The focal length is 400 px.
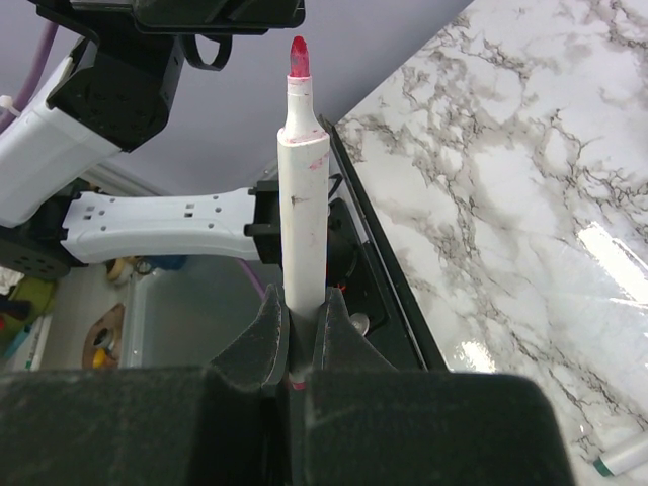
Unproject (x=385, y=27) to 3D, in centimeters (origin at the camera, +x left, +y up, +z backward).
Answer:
(-8.6, 32.0, -58.0)

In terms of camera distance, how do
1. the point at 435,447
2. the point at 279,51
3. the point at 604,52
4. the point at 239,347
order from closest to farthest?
the point at 435,447, the point at 239,347, the point at 604,52, the point at 279,51

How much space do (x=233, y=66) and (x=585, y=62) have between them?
444mm

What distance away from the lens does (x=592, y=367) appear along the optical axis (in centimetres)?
29.6

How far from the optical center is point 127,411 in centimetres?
3.2

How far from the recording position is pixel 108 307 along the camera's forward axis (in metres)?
2.620

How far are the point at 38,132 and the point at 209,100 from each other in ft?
1.220

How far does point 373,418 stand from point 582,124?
438mm

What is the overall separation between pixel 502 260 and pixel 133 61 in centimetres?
33.5

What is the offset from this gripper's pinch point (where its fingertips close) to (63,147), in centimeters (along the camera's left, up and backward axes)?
(18.1, 8.9, -13.0)

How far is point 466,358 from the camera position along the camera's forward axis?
14.12 inches

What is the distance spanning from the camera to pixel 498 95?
451 millimetres

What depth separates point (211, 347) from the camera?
610 millimetres

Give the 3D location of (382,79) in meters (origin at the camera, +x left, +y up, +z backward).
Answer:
(-0.090, 0.269, -0.642)

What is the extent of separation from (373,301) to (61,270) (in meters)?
0.332

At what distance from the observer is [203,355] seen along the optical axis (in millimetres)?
615

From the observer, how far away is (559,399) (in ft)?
0.988

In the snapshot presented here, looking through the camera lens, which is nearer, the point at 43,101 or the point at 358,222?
the point at 43,101

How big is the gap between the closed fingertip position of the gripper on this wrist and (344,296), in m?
0.326

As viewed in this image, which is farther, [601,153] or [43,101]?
[601,153]

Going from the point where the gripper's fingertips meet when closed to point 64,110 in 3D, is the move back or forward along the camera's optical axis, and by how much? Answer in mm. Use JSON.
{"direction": "forward", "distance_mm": 98}

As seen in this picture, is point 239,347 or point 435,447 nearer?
point 435,447

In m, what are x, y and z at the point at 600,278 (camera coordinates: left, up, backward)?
(-0.220, -0.027, -0.315)

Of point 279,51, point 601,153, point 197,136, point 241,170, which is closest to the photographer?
point 601,153

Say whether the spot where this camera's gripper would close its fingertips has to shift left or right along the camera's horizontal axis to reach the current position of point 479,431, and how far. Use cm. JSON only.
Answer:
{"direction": "right", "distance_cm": 1.8}

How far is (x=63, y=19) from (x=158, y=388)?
24.8 cm

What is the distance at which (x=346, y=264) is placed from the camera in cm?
46.8
